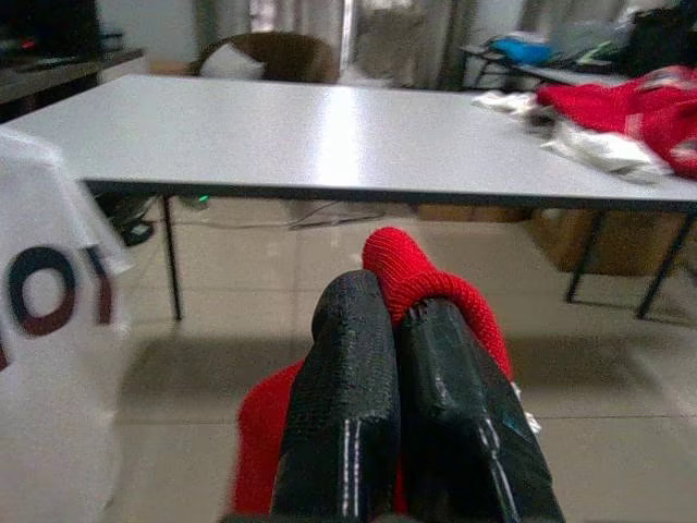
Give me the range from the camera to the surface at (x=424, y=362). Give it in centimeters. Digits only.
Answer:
6.4
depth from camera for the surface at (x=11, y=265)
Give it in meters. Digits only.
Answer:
0.396
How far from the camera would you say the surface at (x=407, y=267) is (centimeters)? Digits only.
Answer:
8.2
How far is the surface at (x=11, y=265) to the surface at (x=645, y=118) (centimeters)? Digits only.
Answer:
83.8
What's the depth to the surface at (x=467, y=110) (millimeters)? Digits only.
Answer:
921
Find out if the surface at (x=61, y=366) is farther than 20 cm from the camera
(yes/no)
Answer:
yes
